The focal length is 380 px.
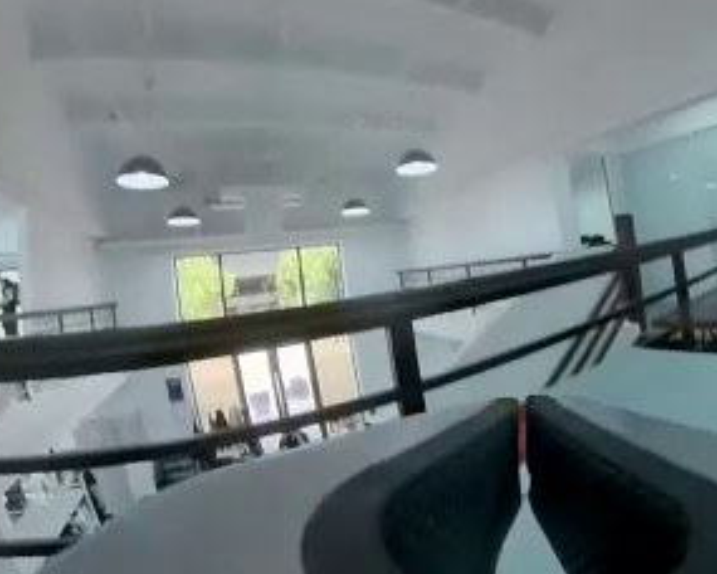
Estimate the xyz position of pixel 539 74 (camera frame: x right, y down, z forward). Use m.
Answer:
(2.076, -2.658, 3.833)

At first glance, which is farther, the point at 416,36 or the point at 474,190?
the point at 474,190

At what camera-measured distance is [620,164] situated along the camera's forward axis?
14.413 ft

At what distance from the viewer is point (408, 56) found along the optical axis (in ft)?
14.201

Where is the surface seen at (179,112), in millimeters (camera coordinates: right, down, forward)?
(-2409, -2077, 4748)

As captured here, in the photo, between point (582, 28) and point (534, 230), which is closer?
point (582, 28)

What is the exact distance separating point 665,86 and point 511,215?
2.709 m

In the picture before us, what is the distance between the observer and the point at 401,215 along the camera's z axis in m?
6.634

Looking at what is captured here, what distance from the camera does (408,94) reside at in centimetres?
495.4

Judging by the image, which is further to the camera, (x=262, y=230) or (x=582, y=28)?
(x=262, y=230)

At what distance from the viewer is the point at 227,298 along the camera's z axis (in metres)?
6.443

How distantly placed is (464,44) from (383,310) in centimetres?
449.1

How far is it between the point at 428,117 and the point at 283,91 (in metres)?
2.238

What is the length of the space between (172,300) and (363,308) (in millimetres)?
6239

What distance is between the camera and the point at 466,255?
5.742 metres

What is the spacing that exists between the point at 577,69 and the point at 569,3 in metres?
0.810

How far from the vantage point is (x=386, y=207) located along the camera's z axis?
262.64 inches

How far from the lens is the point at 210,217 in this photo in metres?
6.389

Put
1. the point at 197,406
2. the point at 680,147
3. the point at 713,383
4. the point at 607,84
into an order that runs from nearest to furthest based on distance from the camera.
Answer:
the point at 713,383 → the point at 607,84 → the point at 680,147 → the point at 197,406

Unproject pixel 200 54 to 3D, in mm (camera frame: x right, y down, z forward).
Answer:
(-1911, -2386, 3884)

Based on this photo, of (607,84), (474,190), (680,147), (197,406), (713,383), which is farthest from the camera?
(197,406)

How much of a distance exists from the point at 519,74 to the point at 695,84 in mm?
2399

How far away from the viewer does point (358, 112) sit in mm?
5307
